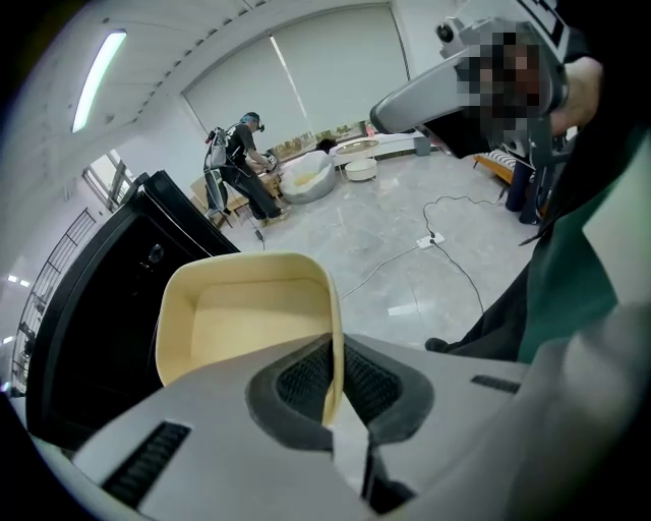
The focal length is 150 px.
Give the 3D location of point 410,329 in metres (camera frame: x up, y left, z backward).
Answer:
(-0.425, -0.495, -0.817)

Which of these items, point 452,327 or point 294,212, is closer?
point 452,327

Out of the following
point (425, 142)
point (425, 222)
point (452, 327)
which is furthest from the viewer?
point (425, 142)

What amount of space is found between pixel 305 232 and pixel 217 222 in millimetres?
2324

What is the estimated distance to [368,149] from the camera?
5.760ft

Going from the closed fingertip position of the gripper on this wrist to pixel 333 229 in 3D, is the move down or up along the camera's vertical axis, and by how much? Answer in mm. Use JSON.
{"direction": "up", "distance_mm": 361}

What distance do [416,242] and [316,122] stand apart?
2.451 meters

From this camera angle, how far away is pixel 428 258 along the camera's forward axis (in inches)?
40.86

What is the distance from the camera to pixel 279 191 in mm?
2383

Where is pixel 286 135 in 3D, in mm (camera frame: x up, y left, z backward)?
(2094, 715, -2148)

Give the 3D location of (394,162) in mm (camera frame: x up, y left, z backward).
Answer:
(1573, -1065, -2143)

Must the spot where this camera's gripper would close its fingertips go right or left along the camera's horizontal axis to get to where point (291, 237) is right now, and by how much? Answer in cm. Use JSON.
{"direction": "left", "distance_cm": 43.4}

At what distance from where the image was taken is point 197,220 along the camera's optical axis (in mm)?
241

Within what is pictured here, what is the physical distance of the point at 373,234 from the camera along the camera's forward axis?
1.359 metres

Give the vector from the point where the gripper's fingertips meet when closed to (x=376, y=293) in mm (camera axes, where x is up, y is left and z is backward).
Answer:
(-188, -328, -917)

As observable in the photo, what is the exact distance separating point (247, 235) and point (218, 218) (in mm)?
1341

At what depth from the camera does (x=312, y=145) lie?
2.334m

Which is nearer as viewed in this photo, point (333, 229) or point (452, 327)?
point (452, 327)

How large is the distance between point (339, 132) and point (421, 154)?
1.448m

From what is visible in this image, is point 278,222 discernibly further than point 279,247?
Yes

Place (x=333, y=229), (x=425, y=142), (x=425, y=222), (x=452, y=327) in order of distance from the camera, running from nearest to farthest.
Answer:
(x=452, y=327) → (x=425, y=222) → (x=333, y=229) → (x=425, y=142)

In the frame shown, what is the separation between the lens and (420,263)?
104.5 centimetres

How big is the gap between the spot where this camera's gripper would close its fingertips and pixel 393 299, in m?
0.977

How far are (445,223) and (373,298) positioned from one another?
3.147 ft

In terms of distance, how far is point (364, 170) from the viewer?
1.837 meters

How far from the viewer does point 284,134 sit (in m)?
2.130

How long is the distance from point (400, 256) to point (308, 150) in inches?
98.25
